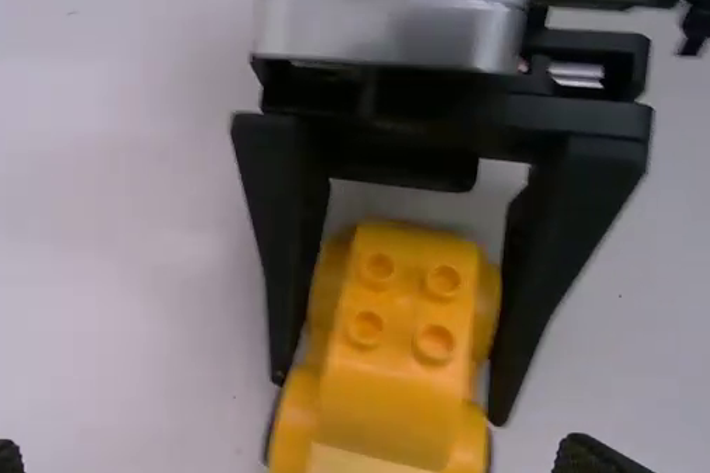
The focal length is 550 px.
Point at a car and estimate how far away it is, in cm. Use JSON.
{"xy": [394, 385], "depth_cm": 13.8}
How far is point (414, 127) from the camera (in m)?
0.15
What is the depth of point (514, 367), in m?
0.16
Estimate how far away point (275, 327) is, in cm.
16.7
